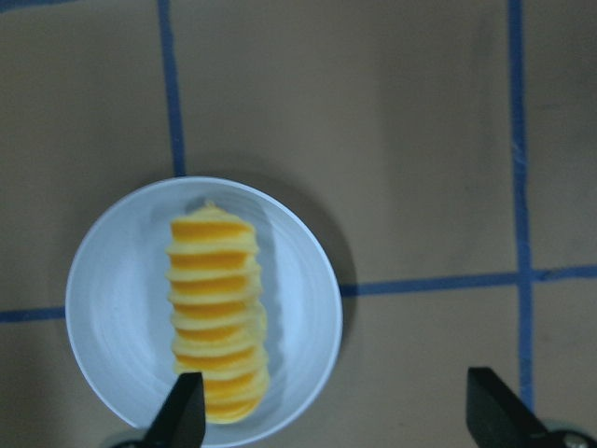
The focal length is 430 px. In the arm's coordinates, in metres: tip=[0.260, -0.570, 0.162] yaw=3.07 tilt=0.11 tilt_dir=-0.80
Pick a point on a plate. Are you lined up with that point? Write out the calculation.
Plate: at (121, 331)
Going straight down, the gripper lands at: (335, 299)
Gap right in the picture ≈ -0.166 m
Gap up in the picture ≈ -0.029 m
Picture right, in the arm's axes = (cos(yaw), sin(yaw)) = (cos(3.07), sin(3.07)) = (-0.997, 0.072)
Picture up, in the arm's axes = (-sin(yaw), cos(yaw)) = (-0.072, -0.997)
Move = gap right × picture right + gap up × picture up = -0.166 × (-0.997, 0.072) + (-0.029) × (-0.072, -0.997) = (0.168, 0.017) m
Target = tip + move = (0.260, -0.570) + (0.168, 0.017) = (0.428, -0.553) m
Distance to move = √(0.168² + 0.017²) = 0.169 m
Lined up (within 0.02 m)? 0.169 ≥ 0.02, so no
